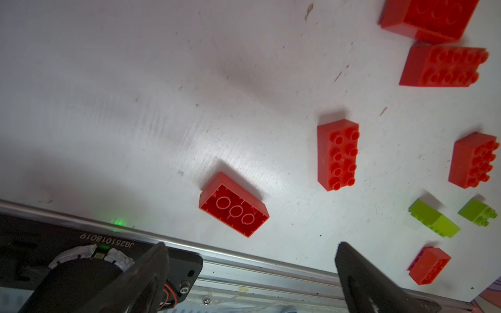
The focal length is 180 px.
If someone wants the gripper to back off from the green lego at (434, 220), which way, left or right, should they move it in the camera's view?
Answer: left
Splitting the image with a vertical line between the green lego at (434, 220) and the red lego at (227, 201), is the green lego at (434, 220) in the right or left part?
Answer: right
